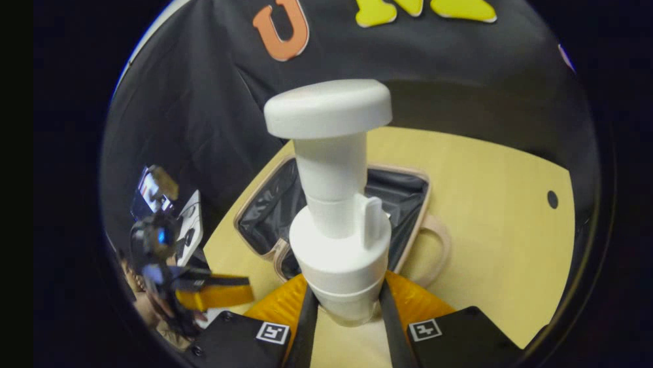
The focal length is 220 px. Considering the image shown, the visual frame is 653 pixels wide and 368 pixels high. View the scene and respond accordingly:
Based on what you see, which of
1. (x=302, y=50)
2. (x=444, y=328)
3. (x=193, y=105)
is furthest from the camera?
(x=193, y=105)

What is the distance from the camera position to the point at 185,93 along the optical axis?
2.039ft

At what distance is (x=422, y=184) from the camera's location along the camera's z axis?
360 mm

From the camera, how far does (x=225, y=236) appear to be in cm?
53.0

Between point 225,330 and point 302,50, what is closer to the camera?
point 225,330

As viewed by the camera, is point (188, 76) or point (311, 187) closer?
point (311, 187)

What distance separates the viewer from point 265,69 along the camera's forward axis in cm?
53.5

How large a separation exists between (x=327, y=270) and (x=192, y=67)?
0.83m

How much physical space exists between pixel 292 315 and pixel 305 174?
7.6cm

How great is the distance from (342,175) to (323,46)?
56.2 cm

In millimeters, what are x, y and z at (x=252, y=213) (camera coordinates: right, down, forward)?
(-181, 79, 500)

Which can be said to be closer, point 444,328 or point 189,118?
point 444,328

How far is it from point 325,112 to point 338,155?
0.049ft

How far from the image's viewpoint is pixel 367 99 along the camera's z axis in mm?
50

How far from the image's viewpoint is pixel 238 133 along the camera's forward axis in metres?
0.75

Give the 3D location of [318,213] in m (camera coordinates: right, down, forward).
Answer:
(-0.003, 0.012, 0.076)

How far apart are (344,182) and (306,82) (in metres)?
0.59

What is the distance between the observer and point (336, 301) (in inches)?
3.83

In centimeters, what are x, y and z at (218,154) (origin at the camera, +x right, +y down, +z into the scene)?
(-47.6, -15.3, 85.8)

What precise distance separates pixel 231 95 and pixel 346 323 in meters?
0.76

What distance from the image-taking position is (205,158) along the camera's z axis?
0.88 metres

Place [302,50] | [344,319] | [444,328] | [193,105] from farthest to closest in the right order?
[193,105], [302,50], [344,319], [444,328]

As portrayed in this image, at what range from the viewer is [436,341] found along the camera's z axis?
0.05 meters
